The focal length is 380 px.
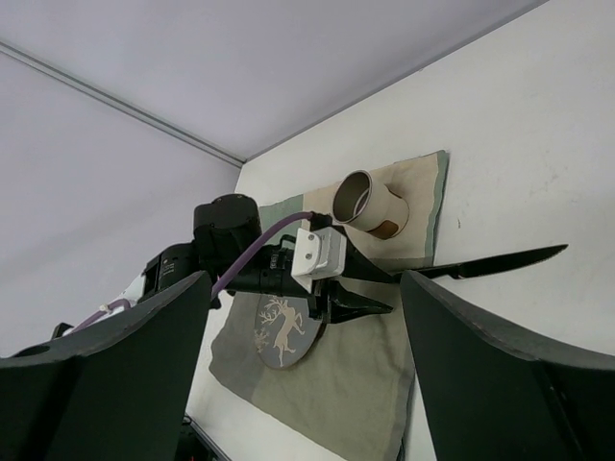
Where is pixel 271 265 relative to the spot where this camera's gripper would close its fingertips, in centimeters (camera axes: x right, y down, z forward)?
(-4.0, 1.6, 27.3)

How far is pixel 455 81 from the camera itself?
1.783 feet

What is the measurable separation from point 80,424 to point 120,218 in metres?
1.081

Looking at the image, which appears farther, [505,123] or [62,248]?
[62,248]

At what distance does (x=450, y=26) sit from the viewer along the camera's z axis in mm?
558

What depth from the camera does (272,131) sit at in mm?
991

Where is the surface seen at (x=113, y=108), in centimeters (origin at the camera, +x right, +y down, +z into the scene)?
(-54.4, -35.6, 103.9)

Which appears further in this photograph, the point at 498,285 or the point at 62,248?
the point at 62,248

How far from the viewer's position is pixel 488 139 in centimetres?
45.7

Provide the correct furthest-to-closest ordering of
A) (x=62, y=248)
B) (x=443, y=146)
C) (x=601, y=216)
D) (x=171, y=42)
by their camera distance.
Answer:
1. (x=62, y=248)
2. (x=171, y=42)
3. (x=443, y=146)
4. (x=601, y=216)

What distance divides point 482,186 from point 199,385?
76.5cm

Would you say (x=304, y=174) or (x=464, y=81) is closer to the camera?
(x=464, y=81)

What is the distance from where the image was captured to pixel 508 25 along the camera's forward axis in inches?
19.59

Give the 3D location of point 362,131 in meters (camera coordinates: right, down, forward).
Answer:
(0.101, -0.193, 0.695)

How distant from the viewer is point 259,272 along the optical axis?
425mm

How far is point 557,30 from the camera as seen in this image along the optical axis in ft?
1.425

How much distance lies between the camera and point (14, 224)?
90.3 centimetres

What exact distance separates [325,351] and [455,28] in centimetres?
51.8

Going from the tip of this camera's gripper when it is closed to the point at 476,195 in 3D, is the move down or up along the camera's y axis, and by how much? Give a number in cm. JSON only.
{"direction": "up", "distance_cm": 6.5}

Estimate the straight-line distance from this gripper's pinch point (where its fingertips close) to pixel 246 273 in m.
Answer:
0.283

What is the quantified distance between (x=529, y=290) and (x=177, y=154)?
1026mm

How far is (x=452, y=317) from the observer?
0.319ft

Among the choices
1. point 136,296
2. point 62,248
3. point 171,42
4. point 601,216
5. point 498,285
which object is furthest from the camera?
point 62,248

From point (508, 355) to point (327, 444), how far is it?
0.484 meters

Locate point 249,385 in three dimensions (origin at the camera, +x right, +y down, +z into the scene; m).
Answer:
(-0.109, 0.276, 0.687)

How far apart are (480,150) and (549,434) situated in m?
0.457

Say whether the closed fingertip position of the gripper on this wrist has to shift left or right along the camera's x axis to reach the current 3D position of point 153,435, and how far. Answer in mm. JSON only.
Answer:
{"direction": "left", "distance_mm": 38}
